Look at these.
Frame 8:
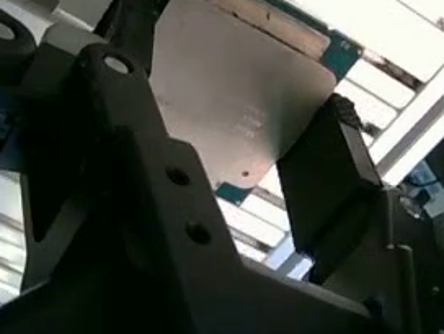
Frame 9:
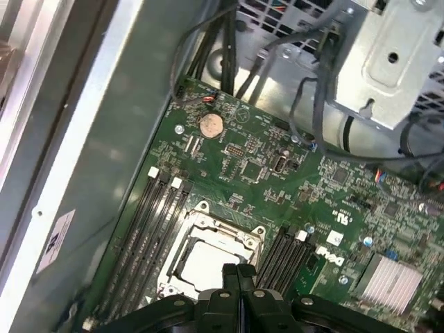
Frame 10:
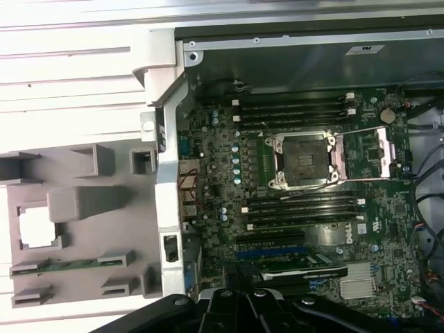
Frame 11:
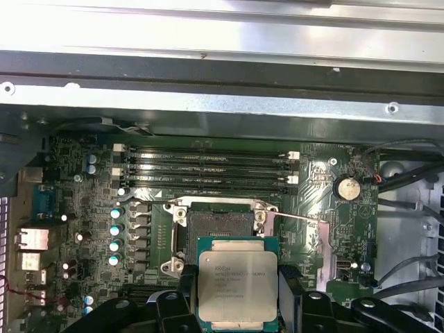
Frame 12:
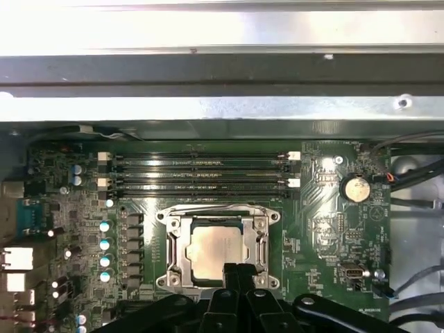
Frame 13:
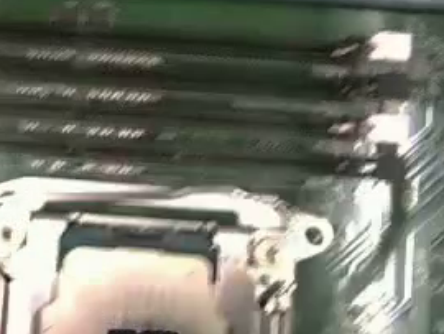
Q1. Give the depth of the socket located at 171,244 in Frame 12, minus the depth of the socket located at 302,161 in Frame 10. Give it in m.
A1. -0.132 meters

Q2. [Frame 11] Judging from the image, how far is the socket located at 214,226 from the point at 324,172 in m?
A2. 0.111 meters

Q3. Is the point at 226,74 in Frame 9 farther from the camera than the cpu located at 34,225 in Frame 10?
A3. No

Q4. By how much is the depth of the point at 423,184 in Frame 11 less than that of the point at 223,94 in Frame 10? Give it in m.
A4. 0.089 meters

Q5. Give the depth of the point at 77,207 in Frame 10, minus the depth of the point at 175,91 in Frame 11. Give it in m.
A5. 0.129 meters

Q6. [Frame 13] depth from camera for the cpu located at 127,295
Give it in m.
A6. 0.174 meters

